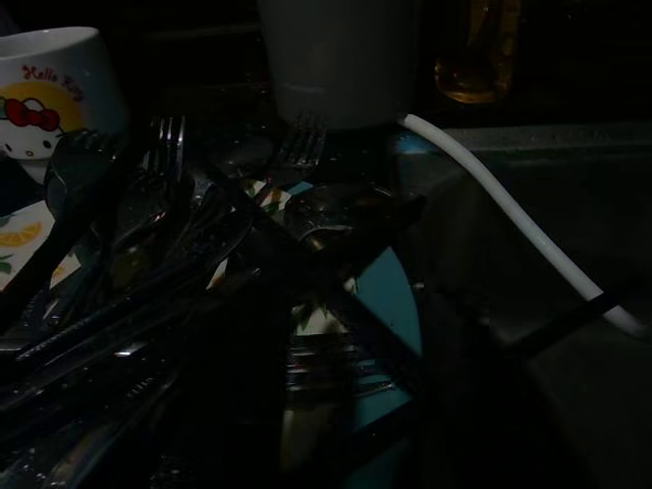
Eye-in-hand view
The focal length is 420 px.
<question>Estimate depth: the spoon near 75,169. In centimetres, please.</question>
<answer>Its depth is about 15.8 centimetres.</answer>
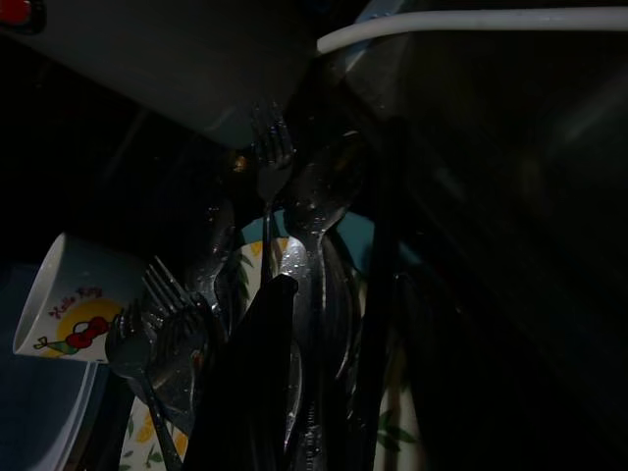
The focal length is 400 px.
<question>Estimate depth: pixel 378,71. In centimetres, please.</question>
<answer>Its depth is about 26.3 centimetres.</answer>
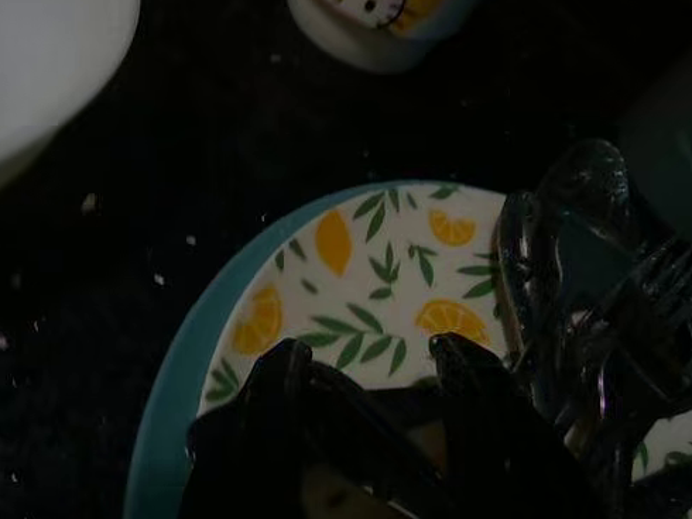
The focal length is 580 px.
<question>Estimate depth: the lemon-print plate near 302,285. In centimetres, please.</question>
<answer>Its depth is about 15.4 centimetres.</answer>
